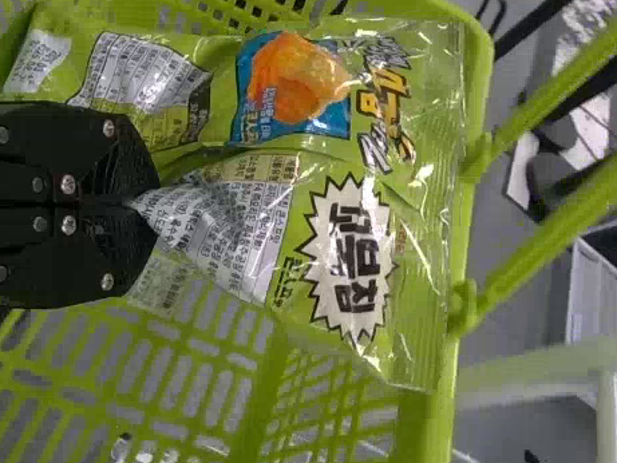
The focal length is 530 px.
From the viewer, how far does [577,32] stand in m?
2.573

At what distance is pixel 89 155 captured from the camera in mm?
144

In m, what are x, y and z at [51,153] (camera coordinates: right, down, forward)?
(-0.063, -0.020, 0.132)

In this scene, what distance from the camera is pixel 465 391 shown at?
25.4cm

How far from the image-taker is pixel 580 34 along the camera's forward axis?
257.4 cm

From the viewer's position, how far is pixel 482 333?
1542 mm

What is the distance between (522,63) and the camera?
7.139 feet

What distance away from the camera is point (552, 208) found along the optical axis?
182.9 cm

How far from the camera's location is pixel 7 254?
122mm

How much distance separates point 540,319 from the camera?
1677 mm

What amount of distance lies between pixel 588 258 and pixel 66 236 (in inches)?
75.60

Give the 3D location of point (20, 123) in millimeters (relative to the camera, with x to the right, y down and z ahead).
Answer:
(-66, -25, 123)

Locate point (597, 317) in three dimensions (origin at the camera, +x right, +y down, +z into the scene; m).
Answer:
(0.927, 0.278, 1.655)
